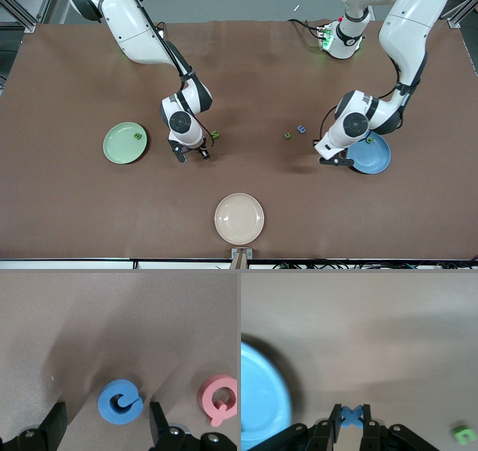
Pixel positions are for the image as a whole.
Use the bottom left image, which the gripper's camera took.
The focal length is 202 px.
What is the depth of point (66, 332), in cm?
14.3
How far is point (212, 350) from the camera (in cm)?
14.8
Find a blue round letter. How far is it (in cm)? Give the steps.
Pixel: (119, 401)
Opposite edges: (109, 383), (129, 422)
Apparent size = sqrt((129 - 109)^2 + (422 - 383)^2) = 44 px
True size ≈ 3.2 cm
Depth = focal length * true size / apparent size = 202 * 3.2 / 44 = 14.7 cm
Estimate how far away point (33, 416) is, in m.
0.153
